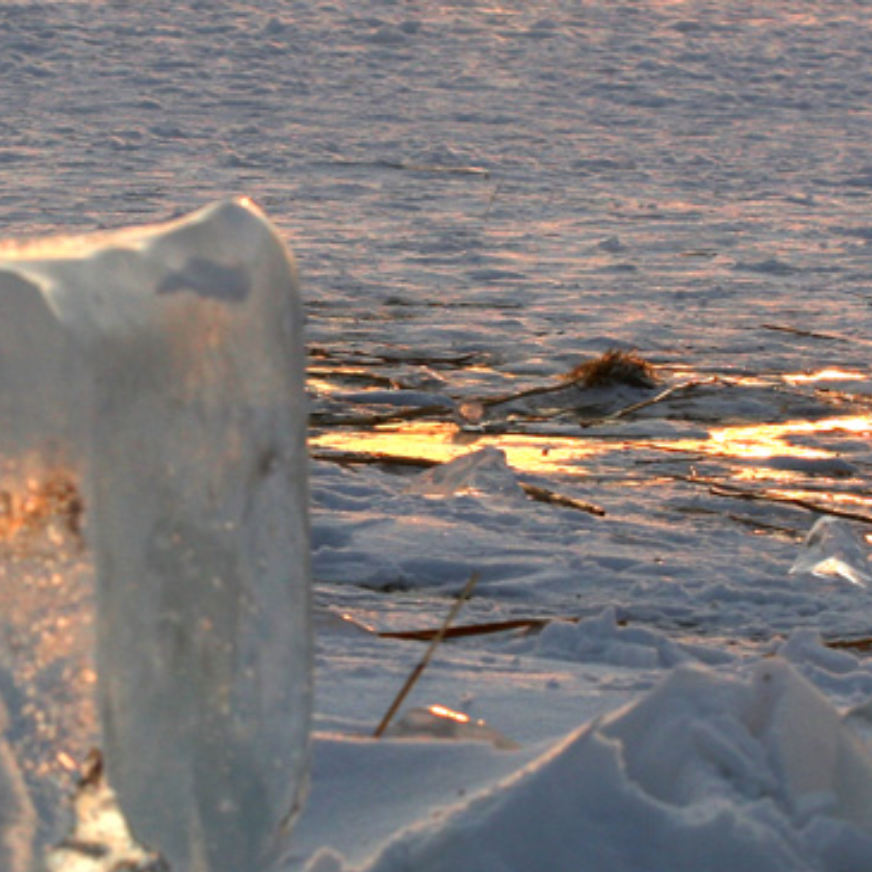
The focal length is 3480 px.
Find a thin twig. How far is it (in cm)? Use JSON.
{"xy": [426, 658], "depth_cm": 245.8}
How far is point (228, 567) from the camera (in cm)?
188.8
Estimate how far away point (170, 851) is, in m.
1.861
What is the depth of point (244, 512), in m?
1.898
